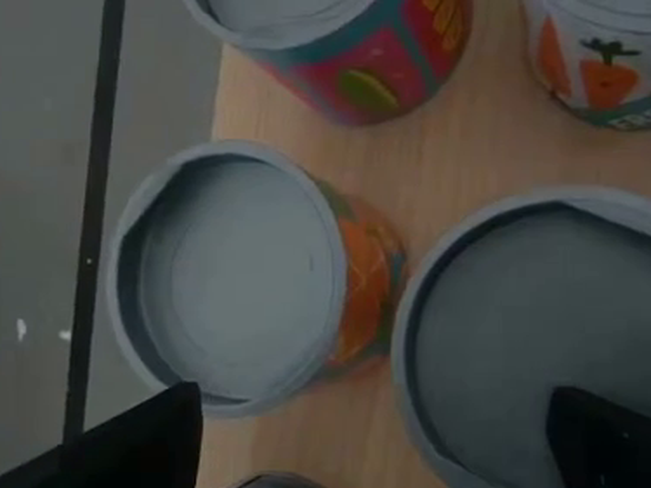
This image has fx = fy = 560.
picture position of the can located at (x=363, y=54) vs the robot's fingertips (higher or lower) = Higher.
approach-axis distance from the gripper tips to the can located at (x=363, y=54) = 4.3 cm.
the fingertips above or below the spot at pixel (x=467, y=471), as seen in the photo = Above.
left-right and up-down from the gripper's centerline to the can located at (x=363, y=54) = Left: 0.5 cm and up: 6.8 cm.
